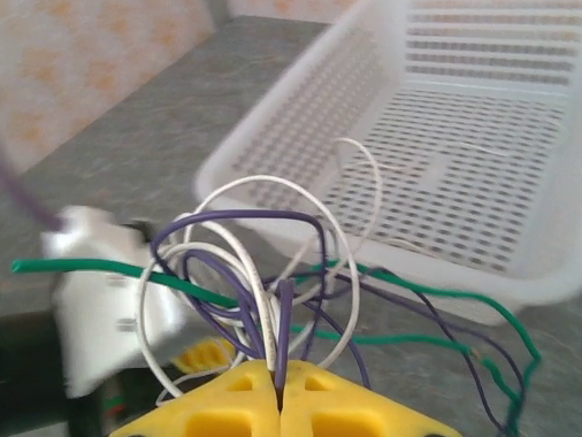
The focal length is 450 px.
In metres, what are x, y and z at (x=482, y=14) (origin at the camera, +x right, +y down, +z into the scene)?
(0.192, -0.205, 0.451)

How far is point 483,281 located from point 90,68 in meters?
0.68

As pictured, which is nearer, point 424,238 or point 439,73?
point 424,238

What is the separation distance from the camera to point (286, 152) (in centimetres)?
40.5

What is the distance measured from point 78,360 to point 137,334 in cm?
5.5

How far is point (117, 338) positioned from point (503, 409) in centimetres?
23.7

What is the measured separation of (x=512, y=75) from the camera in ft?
1.52

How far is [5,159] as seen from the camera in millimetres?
649

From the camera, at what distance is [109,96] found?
737mm

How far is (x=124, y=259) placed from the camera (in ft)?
0.57

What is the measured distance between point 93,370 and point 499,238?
0.30 m

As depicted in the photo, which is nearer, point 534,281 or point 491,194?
point 534,281

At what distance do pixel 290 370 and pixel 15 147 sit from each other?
2.340ft

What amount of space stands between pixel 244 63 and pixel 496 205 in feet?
1.47

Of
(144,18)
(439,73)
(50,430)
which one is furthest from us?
(144,18)

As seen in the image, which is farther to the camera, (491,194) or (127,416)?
(491,194)

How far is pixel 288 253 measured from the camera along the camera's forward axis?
383 mm

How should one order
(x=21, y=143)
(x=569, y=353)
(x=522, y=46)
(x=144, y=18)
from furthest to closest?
1. (x=144, y=18)
2. (x=21, y=143)
3. (x=522, y=46)
4. (x=569, y=353)

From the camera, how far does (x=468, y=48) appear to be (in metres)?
0.47

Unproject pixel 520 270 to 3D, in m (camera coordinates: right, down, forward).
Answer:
(0.167, 0.038, 0.329)

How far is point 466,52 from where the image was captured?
1.566ft

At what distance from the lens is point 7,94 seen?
62.3 centimetres

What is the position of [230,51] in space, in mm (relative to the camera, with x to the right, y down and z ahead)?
(-98, -272, 726)
